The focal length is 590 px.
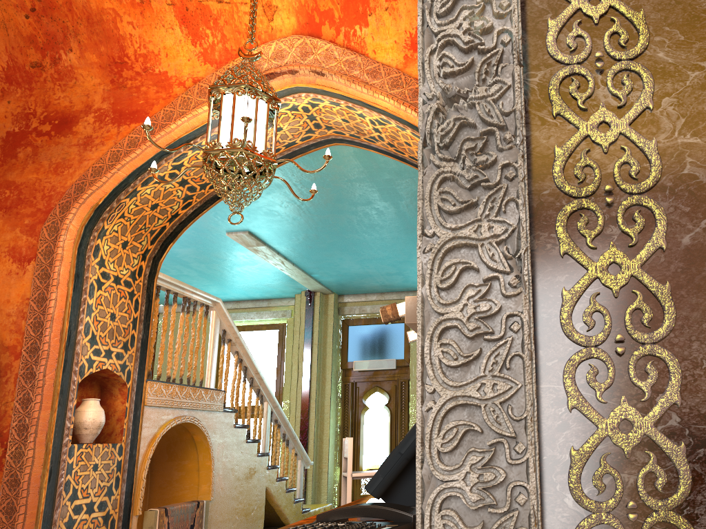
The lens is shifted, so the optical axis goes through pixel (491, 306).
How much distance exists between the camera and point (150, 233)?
5.78 meters

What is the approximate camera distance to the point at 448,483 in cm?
112

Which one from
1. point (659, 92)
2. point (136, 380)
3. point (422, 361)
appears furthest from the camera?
point (136, 380)

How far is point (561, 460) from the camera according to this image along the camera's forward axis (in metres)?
1.22

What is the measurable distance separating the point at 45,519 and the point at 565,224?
5.20 meters

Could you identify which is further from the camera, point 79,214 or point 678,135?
point 79,214

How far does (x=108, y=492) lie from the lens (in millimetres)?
5257

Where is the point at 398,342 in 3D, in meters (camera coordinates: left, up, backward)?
(2.08, -0.78, -12.72)

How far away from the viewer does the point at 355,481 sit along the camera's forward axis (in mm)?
12200

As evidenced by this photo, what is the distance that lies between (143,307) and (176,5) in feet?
9.21

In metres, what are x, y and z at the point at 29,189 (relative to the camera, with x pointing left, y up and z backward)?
(4.05, 1.01, -5.09)

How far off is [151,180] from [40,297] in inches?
52.7

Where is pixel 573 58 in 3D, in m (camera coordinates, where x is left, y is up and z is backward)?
(-0.18, 0.60, -1.42)

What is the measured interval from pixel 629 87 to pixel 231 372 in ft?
42.7

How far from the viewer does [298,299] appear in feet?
41.2

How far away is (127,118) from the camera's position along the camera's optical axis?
5.19m

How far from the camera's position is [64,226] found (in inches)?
193

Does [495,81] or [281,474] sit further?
[281,474]

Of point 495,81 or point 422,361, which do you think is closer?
point 422,361

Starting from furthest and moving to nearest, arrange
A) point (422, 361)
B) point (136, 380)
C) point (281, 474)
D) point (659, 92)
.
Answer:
1. point (281, 474)
2. point (136, 380)
3. point (659, 92)
4. point (422, 361)

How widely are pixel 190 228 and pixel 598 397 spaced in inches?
347

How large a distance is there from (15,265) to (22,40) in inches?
78.0

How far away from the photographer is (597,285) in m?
1.30
